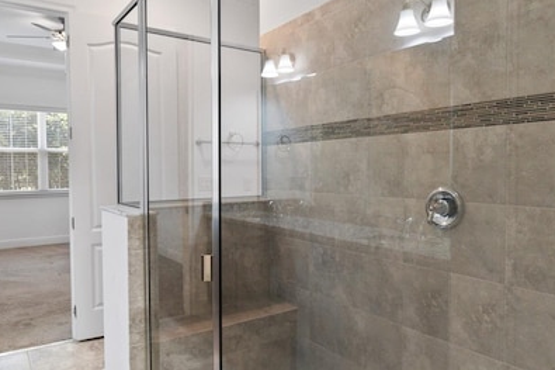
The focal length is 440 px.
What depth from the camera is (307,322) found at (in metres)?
2.27

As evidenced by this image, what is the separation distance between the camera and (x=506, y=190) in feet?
5.12

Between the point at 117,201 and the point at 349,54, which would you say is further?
the point at 117,201

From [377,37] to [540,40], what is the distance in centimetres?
65

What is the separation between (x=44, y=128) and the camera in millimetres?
6586

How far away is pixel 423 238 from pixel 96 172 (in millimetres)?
2316

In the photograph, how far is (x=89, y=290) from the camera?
3099 millimetres

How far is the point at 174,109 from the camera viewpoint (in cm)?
221

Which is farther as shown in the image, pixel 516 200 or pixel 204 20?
pixel 204 20

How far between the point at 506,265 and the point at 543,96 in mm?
563

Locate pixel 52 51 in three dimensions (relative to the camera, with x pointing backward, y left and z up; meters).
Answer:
(-5.72, 3.00, 1.77)

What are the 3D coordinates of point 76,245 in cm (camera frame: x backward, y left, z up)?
(-305, 144, -43)

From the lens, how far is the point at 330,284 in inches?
86.3

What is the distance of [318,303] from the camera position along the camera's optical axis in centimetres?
225

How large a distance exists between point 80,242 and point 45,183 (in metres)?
4.24

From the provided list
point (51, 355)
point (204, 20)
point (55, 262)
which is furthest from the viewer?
point (55, 262)

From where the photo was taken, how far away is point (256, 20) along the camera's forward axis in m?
2.21

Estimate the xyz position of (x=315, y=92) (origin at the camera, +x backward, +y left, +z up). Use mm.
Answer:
(-2265, -183, 465)

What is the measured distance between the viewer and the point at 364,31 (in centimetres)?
201

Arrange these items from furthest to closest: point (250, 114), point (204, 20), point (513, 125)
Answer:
point (250, 114)
point (204, 20)
point (513, 125)

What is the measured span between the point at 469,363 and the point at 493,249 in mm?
446

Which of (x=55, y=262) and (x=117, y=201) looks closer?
(x=117, y=201)

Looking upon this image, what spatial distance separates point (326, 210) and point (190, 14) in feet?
3.64
